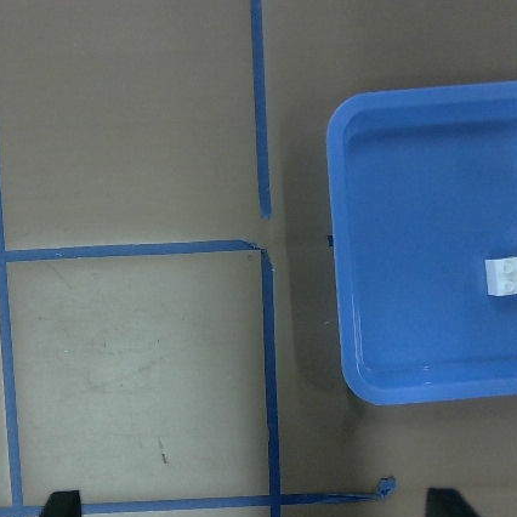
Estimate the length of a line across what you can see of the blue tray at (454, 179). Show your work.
True span ~ 26.2 cm
Edge pixels: (460, 86), (482, 396)
Span in pixels = sqrt((482 - 460)**2 + (396 - 86)**2) = 311 px
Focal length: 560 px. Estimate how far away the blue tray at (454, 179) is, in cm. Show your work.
Depth = focal length * true span / span in pixels = 560 * 26.2 / 311 = 47.2 cm
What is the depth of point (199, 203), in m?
0.506
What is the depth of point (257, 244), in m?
0.508
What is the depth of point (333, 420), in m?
0.519
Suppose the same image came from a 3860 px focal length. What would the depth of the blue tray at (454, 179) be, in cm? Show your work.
Depth = focal length * true span / span in pixels = 3860 * 26.2 / 311 = 325.2 cm
